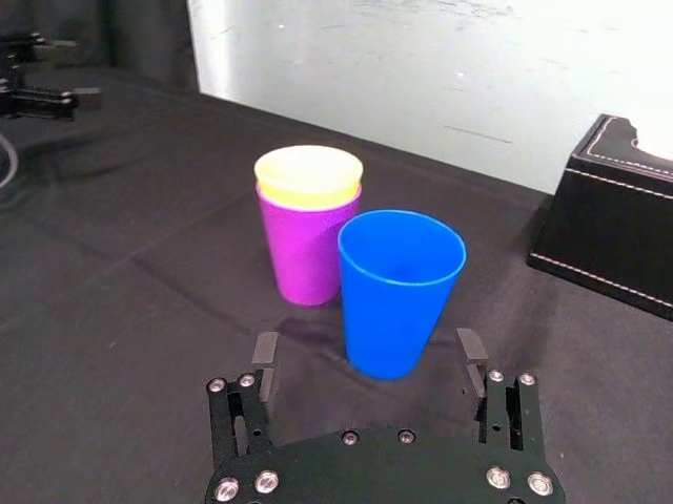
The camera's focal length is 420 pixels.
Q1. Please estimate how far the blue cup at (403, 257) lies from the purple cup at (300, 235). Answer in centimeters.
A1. 6.2 centimeters

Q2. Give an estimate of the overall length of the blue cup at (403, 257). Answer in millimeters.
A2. 93 millimeters

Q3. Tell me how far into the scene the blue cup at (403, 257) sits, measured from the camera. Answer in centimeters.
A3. 24.6 centimeters

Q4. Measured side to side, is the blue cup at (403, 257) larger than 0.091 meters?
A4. Nope

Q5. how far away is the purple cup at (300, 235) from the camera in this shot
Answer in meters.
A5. 0.238 meters

